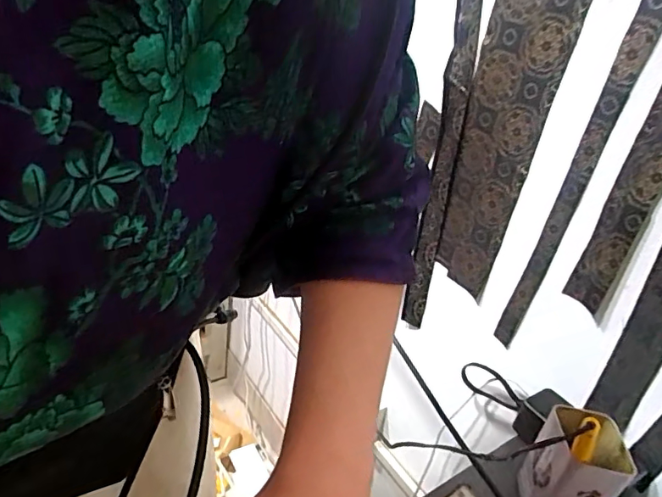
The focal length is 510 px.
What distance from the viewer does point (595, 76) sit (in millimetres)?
558

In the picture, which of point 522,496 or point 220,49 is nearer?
point 220,49

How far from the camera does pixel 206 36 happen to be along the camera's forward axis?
8.31 inches

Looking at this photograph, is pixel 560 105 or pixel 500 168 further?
pixel 500 168

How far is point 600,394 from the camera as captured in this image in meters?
0.595

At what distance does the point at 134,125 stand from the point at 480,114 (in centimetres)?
56.0

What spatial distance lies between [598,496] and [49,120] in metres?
0.528

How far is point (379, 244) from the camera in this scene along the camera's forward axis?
1.158 feet

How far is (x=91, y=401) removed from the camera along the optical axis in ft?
0.840

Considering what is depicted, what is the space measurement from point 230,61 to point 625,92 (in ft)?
1.533

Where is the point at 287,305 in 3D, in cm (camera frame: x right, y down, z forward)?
(-10.5, 13.7, 119.4)

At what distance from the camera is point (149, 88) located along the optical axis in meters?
0.190

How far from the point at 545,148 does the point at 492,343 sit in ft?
0.861

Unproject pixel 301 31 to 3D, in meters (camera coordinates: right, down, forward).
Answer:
(-0.014, -0.094, 0.226)

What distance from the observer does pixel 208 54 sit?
0.215 meters

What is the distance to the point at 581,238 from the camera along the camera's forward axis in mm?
591

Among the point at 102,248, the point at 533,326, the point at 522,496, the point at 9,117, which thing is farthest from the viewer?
the point at 533,326

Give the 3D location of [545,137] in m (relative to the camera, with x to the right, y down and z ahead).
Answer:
(0.244, -0.126, 0.606)

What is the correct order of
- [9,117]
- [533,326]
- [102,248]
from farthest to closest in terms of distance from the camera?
[533,326] > [102,248] > [9,117]

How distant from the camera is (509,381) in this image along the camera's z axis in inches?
26.71

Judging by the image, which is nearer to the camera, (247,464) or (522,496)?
(522,496)

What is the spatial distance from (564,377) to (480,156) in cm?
29.4

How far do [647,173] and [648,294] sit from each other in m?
0.123
